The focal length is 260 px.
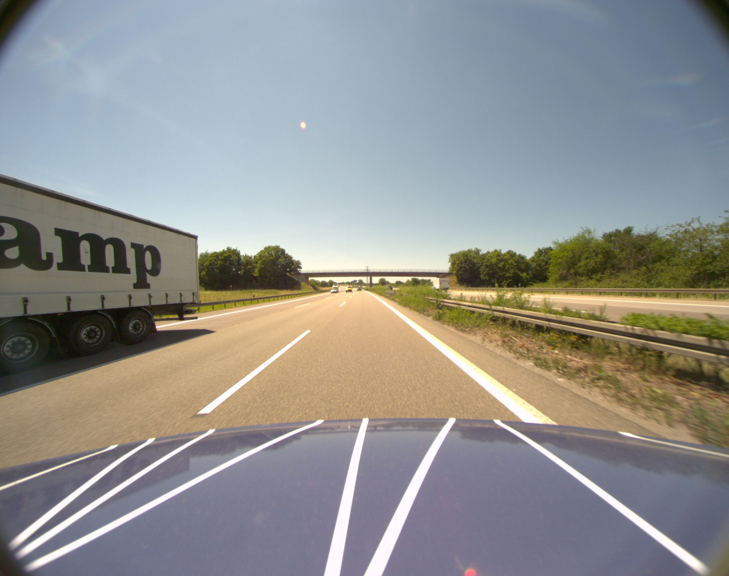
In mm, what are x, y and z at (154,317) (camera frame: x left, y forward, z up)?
(7184, 8708, -919)

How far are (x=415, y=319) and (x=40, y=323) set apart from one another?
38.2 feet

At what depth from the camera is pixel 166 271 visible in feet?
30.8

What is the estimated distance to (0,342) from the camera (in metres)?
5.07

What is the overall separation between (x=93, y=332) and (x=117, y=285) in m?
1.40

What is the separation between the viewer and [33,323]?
5.84 m

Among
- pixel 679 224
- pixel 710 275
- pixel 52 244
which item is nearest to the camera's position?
pixel 52 244

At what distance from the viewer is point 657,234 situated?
98.8ft

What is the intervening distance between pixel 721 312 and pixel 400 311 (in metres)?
15.0

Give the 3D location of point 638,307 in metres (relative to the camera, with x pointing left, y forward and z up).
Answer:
(-15.80, 14.82, -0.97)

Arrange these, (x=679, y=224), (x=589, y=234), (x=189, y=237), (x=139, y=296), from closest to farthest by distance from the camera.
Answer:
(x=139, y=296)
(x=189, y=237)
(x=679, y=224)
(x=589, y=234)

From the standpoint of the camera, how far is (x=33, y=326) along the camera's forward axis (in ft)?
19.1

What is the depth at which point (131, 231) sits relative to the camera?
26.0ft

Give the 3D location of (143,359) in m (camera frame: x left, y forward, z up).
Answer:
(5.76, 6.62, -1.78)

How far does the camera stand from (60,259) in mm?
6074

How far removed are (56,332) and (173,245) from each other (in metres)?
4.55

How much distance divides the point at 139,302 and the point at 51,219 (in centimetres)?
296

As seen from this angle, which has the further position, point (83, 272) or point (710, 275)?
point (710, 275)

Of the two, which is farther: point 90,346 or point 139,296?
point 139,296

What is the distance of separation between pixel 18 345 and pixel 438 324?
11.5 m

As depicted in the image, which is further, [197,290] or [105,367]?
[197,290]

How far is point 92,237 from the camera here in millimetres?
6784

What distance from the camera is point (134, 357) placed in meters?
6.83
